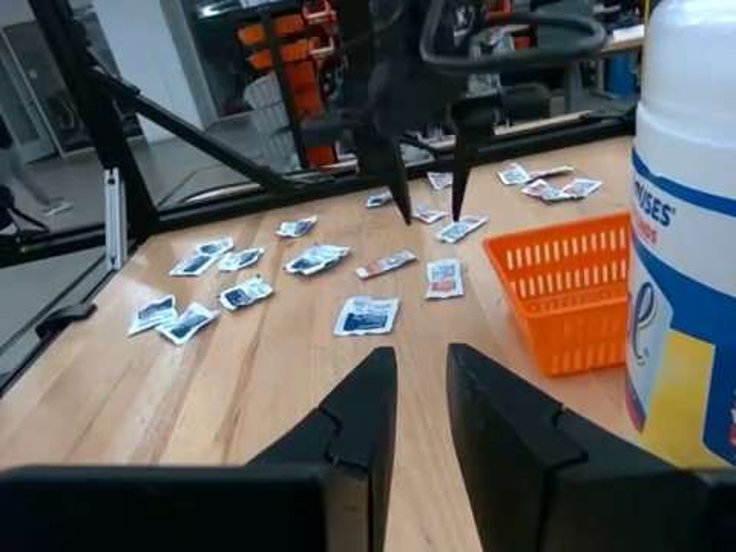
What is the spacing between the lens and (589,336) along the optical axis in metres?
0.289

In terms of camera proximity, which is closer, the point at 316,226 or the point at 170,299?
the point at 170,299

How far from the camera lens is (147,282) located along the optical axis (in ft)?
1.930

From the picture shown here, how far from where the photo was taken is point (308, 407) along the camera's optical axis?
0.335m

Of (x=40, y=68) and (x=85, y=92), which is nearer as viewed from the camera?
(x=85, y=92)

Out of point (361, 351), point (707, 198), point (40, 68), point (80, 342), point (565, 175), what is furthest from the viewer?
point (40, 68)

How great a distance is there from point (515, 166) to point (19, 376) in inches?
24.31

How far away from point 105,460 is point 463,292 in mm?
295

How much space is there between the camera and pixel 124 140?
2.263 feet

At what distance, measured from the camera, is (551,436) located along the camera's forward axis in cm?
6.5

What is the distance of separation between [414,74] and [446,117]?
3.5 cm

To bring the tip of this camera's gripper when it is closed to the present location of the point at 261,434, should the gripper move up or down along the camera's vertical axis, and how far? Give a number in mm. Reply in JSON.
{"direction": "down", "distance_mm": 84}

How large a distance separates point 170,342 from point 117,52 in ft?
16.727

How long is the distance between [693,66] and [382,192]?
0.617m

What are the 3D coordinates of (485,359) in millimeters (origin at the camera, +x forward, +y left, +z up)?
(96, -23, -16)

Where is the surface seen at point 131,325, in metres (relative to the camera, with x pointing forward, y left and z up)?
(0.497, 0.238, -0.050)

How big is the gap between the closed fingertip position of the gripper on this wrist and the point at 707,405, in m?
0.069

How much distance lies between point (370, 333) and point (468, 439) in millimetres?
310

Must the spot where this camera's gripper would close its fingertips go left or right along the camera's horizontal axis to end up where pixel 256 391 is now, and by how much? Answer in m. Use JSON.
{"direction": "left", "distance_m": 0.092}

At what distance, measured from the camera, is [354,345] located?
38.8 centimetres

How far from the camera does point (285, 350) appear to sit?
1.316 ft

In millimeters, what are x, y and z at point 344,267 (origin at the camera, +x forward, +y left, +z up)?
(513, 24, 9)

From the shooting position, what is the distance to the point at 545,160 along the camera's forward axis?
680mm

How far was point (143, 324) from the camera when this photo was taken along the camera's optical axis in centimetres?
49.1

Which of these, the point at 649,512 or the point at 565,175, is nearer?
the point at 649,512

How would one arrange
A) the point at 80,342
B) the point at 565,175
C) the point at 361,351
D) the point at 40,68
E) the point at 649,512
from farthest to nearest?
the point at 40,68, the point at 565,175, the point at 80,342, the point at 361,351, the point at 649,512

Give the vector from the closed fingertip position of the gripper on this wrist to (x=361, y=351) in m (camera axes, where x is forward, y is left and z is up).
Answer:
(0.269, 0.015, -0.039)
